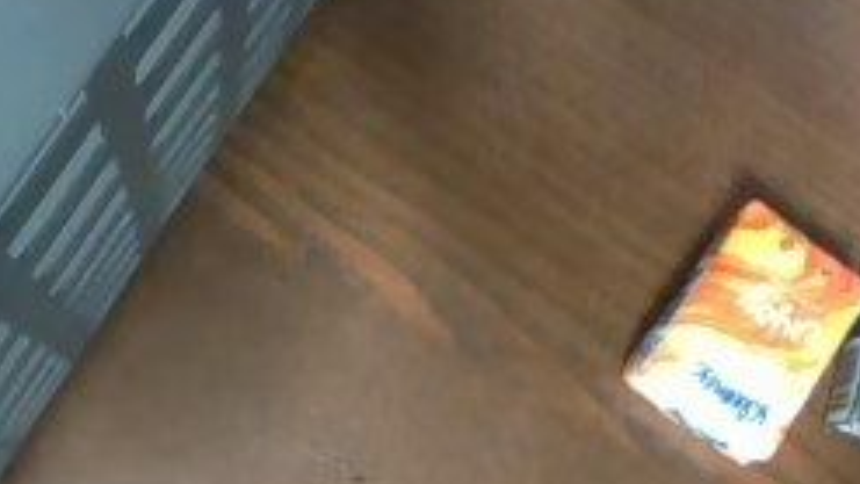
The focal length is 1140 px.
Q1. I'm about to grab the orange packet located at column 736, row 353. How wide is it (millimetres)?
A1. roughly 53 mm

